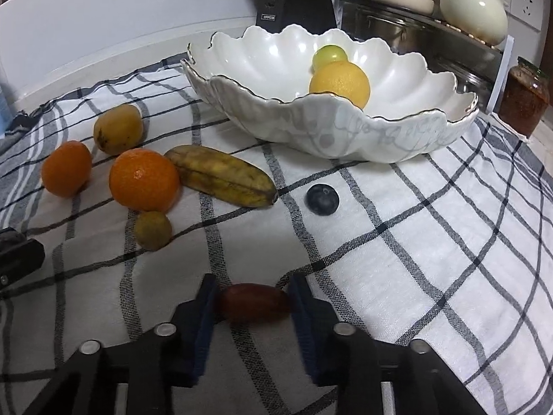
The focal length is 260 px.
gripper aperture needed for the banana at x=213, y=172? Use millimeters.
About 28mm, judging by the image.

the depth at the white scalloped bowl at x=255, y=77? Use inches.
I'd say 11.2in.

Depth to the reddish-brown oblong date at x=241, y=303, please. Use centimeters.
That's 10.8cm.

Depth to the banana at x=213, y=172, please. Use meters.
0.155m or so.

